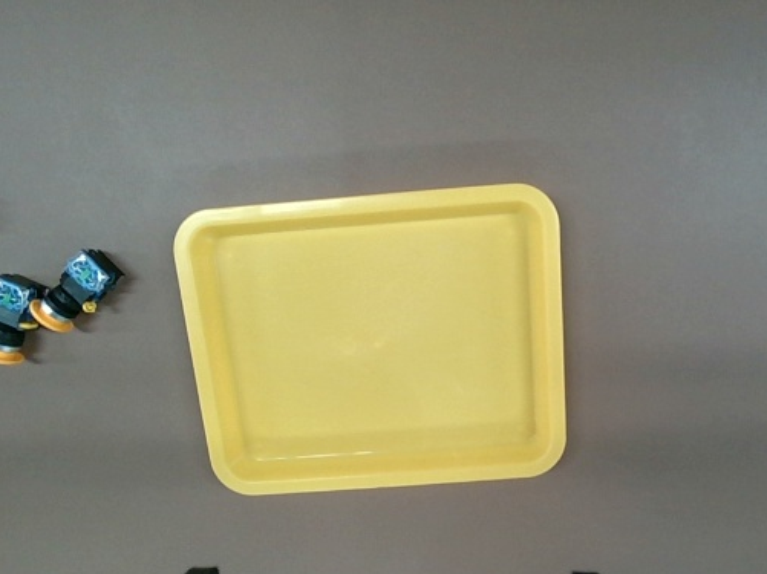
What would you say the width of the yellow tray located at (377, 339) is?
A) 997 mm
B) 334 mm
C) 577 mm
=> B
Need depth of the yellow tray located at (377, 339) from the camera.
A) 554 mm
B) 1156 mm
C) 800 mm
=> A
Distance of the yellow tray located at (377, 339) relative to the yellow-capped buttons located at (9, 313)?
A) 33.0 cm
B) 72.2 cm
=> A
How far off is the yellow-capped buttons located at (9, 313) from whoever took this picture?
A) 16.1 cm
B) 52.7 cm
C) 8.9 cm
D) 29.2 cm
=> B
